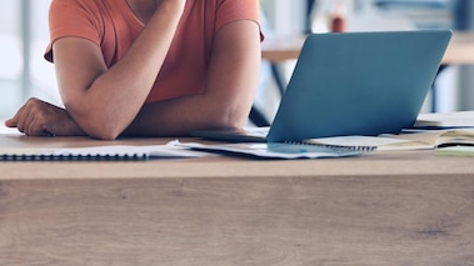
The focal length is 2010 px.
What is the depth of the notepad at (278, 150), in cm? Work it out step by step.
Endpoints: (187, 150), (361, 152)
Physical size ≈ 28.4 cm
Size in pixels = √((361 − 187)² + (152 − 150)²) = 174 px
Distance = focal length × physical size ÷ size in pixels = 2010 × 28.4 ÷ 174 = 328.1 cm
